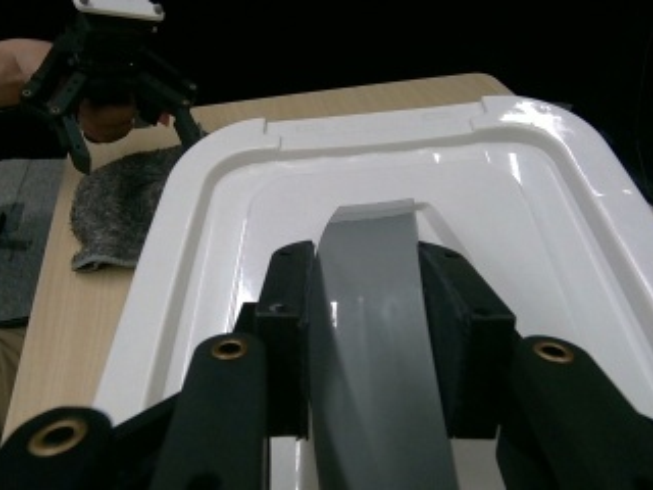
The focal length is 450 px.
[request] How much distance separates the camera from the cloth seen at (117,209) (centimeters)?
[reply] 40.9
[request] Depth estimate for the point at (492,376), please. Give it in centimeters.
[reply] 7.2
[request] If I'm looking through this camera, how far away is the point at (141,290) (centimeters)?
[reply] 13.1
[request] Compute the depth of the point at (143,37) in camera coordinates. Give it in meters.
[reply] 0.366
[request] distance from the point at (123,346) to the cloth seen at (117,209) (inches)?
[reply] 13.1
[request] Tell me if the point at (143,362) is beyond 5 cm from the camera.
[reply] Yep.
